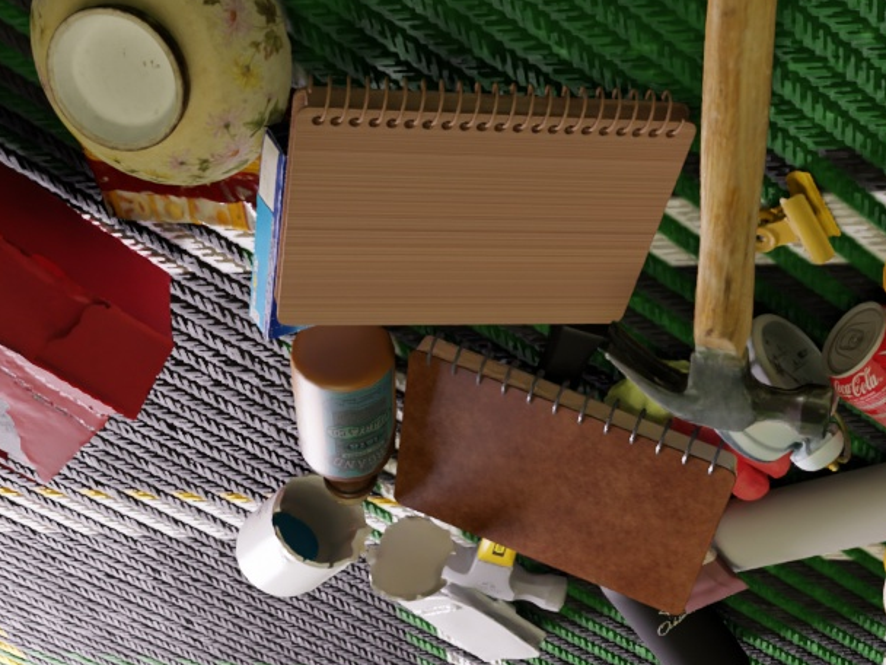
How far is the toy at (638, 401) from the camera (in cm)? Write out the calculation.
Opposite edges: (608, 390), (785, 475)
Real size ≈ 13.0 cm
Apparent size = sqrt((785 - 608)^2 + (475 - 390)^2) = 196 px
Focal length ≈ 1340 px
Distance from the camera = focal length * real size / apparent size = 1340 * 13.0 / 196 = 88.9 cm
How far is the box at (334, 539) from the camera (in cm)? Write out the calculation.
Opposite edges: (237, 536), (452, 544)
Real size ≈ 16.4 cm
Apparent size = sqrt((452 - 237)^2 + (544 - 536)^2) = 215 px
Distance from the camera = focal length * real size / apparent size = 1340 * 16.4 / 215 = 102.2 cm
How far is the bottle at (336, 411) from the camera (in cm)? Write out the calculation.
Opposite edges: (349, 325), (349, 497)
Real size ≈ 11.8 cm
Apparent size = 497 - 325 = 172 px
Distance from the camera = focal length * real size / apparent size = 1340 * 11.8 / 172 = 91.9 cm
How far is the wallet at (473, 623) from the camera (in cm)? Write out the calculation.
Opposite edges: (424, 597), (537, 656)
Real size ≈ 10.8 cm
Apparent size = sqrt((537 - 424)^2 + (656 - 597)^2) = 127 px
Distance from the camera = focal length * real size / apparent size = 1340 * 10.8 / 127 = 114.0 cm
